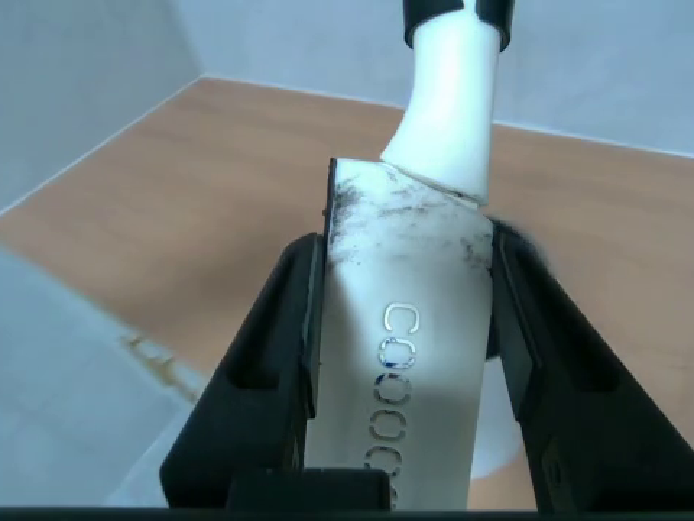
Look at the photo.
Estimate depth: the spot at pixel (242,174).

Around 894 millimetres

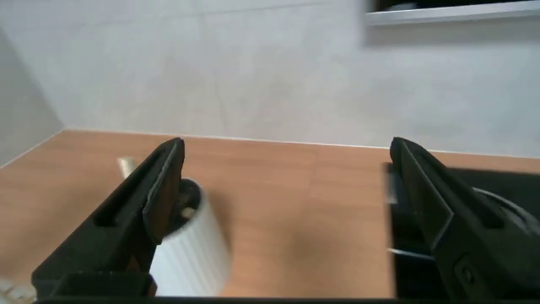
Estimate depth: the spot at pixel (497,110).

Around 726 millimetres

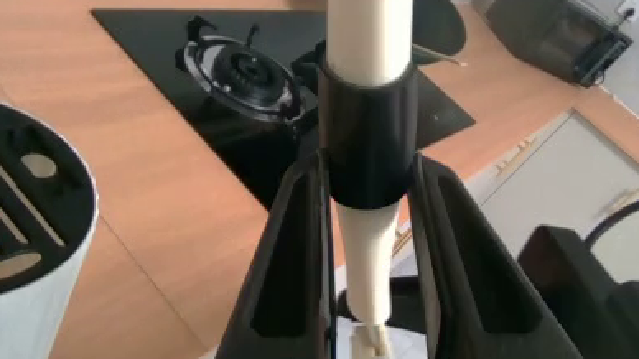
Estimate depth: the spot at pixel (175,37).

Around 845 millimetres

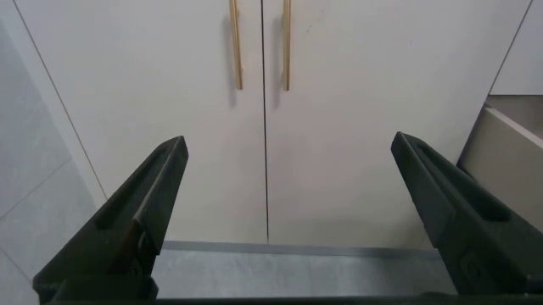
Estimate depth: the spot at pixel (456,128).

Around 547 millimetres

